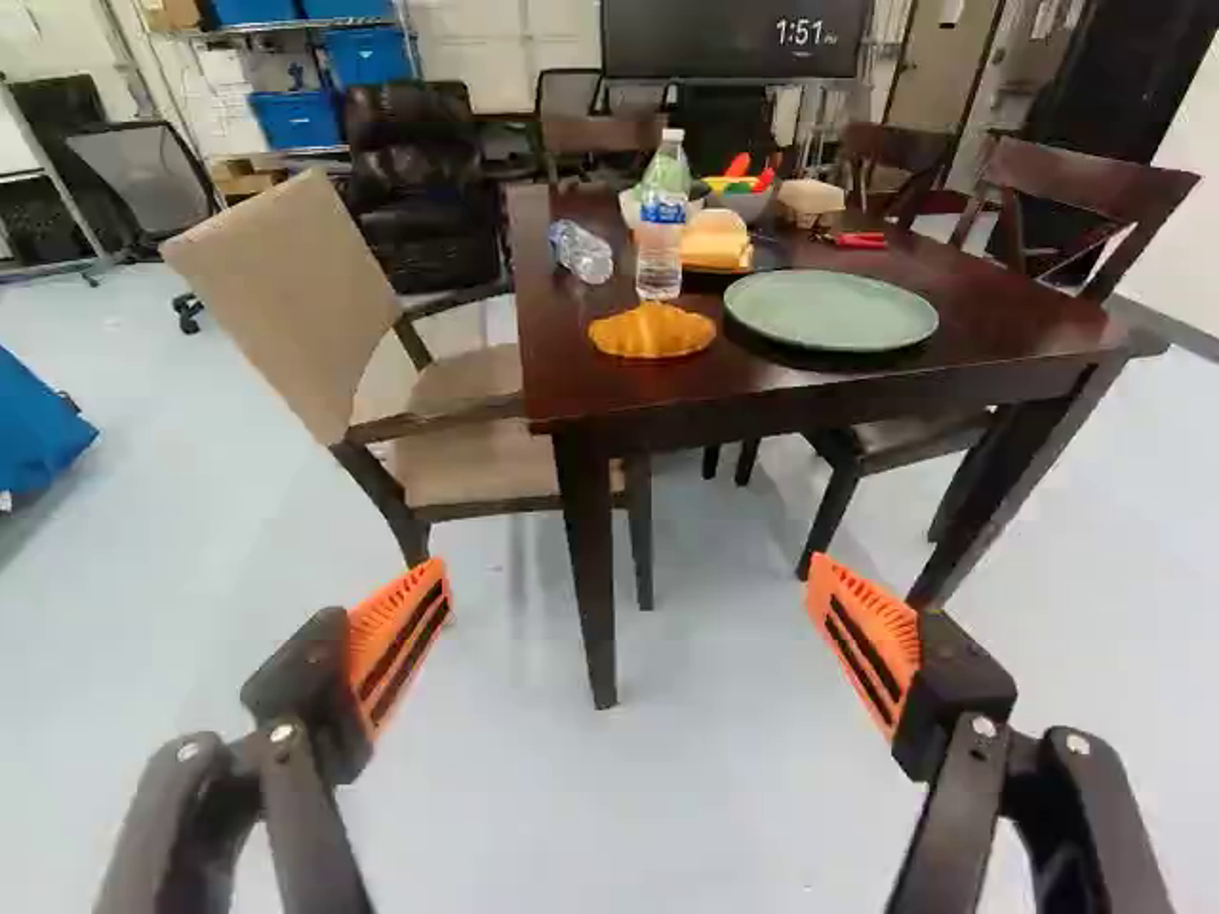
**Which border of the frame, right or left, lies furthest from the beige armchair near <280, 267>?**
Right

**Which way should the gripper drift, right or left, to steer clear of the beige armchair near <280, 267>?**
Right

